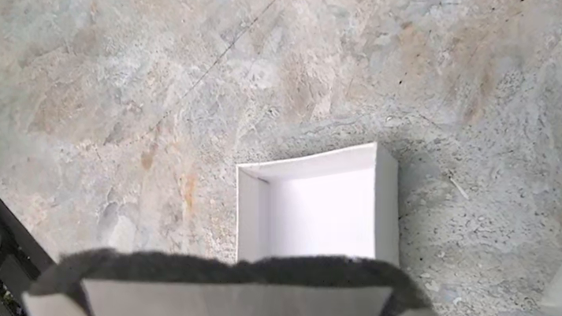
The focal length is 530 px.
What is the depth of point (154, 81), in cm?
35.8
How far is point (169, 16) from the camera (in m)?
0.36
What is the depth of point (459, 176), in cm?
24.1
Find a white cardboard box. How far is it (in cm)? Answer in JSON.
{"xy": [318, 205], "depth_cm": 26.9}
